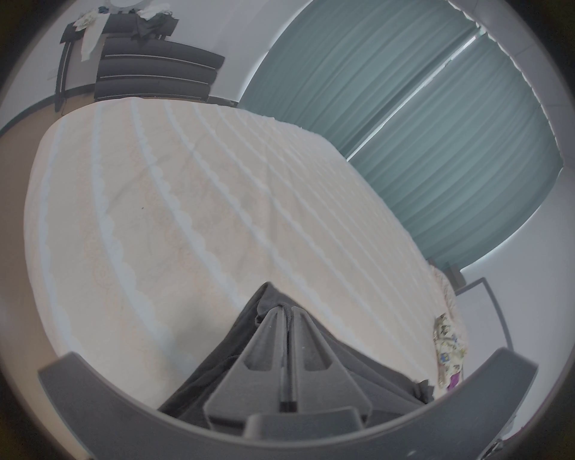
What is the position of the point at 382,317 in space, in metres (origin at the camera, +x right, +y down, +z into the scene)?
(0.199, 0.183, 0.267)

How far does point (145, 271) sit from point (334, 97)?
1.877 m

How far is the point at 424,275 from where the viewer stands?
738 mm

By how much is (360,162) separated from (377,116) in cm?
48.9

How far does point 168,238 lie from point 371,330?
0.336m

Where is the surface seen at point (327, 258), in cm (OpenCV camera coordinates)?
(7.2, 5.0, 27.0)

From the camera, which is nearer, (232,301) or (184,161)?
(232,301)

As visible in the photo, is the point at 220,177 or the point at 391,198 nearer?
the point at 220,177

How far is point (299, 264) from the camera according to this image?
0.733 ft

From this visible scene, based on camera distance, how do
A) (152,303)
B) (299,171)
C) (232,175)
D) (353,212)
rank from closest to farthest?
(152,303)
(232,175)
(299,171)
(353,212)

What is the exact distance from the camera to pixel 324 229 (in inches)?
12.59

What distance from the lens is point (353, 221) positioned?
1.452ft

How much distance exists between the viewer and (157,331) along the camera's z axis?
87mm

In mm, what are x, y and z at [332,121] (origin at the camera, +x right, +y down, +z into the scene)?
(465, -1106, 1349)

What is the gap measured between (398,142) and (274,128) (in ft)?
4.235

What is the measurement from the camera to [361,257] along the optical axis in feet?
1.141

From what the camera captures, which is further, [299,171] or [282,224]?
[299,171]

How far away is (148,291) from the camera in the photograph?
9.9 cm

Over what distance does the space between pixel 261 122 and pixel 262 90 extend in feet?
5.626

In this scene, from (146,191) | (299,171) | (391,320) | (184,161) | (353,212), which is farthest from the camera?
(353,212)

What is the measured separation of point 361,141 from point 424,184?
28.64 inches

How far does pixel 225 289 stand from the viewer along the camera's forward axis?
0.470 ft

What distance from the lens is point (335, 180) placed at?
1.879ft
